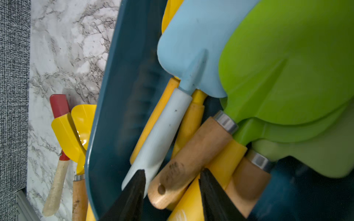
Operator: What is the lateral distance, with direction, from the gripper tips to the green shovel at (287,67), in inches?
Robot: Right: 2.8 inches.
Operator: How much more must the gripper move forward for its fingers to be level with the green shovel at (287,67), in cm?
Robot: 1.8 centimeters.
